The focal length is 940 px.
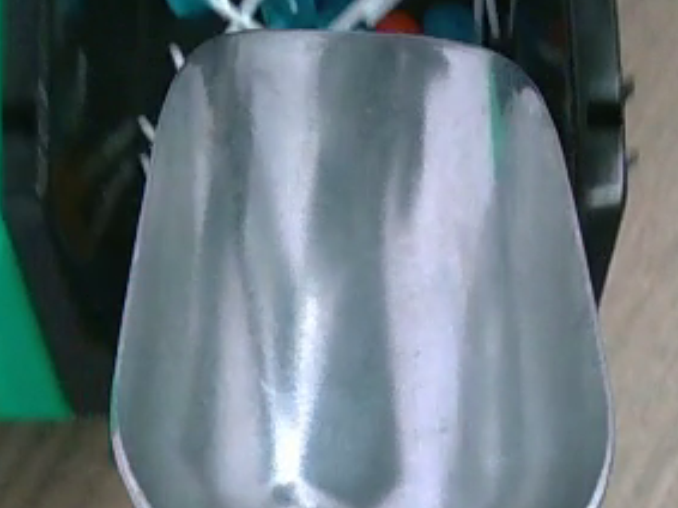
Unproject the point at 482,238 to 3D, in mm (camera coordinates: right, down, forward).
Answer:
(18, -2, 120)

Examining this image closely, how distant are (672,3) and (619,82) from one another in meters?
0.10

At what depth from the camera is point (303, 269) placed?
0.12m

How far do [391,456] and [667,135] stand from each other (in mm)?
189

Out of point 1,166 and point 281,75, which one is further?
point 1,166

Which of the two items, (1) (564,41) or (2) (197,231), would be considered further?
(1) (564,41)

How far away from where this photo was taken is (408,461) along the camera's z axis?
105 mm

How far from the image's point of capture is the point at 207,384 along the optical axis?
0.11m

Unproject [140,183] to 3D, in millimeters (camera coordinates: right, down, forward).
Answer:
(-52, -18, 255)

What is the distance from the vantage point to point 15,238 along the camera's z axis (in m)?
0.19

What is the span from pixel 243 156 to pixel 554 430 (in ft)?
0.17

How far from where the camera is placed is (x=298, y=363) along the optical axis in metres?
0.11

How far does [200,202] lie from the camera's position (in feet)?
0.40

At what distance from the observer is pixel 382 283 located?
0.12m

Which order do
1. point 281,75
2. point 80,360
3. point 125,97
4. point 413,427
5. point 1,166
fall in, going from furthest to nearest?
point 125,97, point 80,360, point 1,166, point 281,75, point 413,427

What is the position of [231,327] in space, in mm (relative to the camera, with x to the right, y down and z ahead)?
(-13, 9, 113)

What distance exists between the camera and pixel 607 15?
187 millimetres

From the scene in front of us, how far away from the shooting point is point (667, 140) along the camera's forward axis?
26.4 centimetres

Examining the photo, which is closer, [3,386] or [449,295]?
[449,295]

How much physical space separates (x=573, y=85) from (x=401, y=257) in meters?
0.08

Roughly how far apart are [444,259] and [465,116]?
0.02 meters

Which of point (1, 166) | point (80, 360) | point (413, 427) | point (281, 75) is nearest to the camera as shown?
point (413, 427)

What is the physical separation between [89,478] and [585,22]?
0.17 metres
